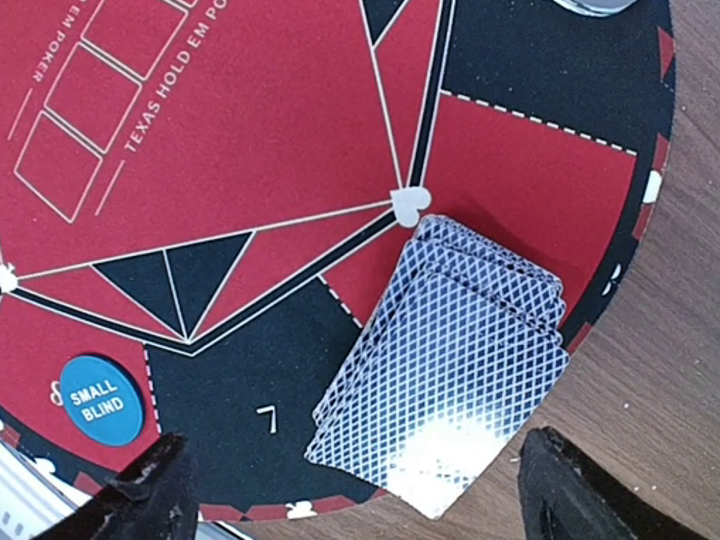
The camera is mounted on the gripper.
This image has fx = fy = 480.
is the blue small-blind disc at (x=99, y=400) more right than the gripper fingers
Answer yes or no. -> no
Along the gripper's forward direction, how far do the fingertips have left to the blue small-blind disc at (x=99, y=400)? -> 0.081 metres
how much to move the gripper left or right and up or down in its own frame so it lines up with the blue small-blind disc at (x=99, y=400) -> left 0.123 metres and down 0.078 metres
